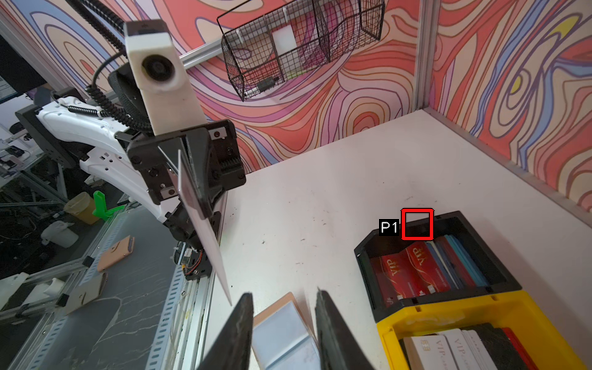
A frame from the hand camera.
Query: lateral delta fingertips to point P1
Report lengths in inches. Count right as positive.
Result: +8.9
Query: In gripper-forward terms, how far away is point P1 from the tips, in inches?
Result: 9.2
